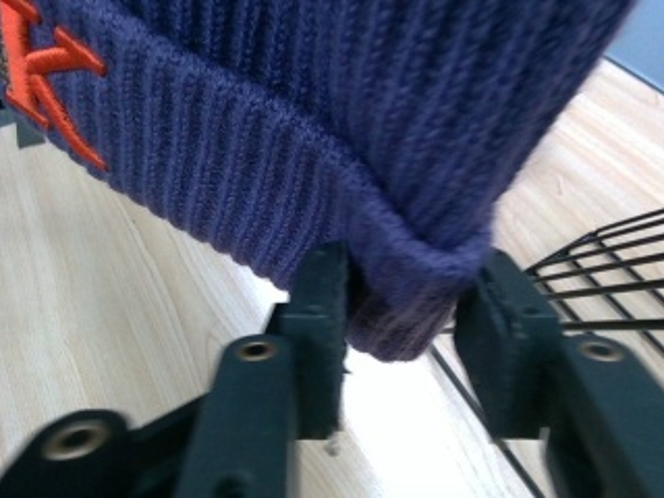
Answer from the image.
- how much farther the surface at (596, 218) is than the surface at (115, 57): 213mm
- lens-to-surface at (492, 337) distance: 77mm
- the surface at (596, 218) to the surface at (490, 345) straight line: 313mm
